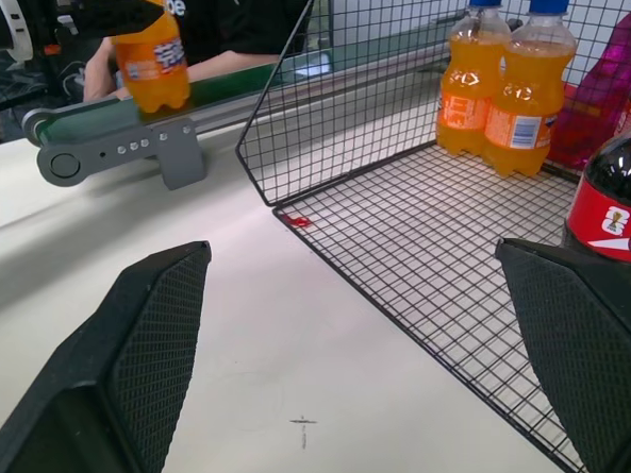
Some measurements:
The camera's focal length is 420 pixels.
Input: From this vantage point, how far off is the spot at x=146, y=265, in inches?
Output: The camera is 3.0 inches from the spot at x=146, y=265.
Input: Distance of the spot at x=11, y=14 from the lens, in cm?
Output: Approximately 29.4 centimetres.
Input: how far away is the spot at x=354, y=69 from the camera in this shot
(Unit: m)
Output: Approximately 0.509 metres.
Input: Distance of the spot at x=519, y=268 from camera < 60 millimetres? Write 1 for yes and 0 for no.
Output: 0
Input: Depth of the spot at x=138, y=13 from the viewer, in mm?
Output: 352 millimetres from the camera.
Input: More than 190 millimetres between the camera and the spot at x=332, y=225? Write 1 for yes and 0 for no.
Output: 1
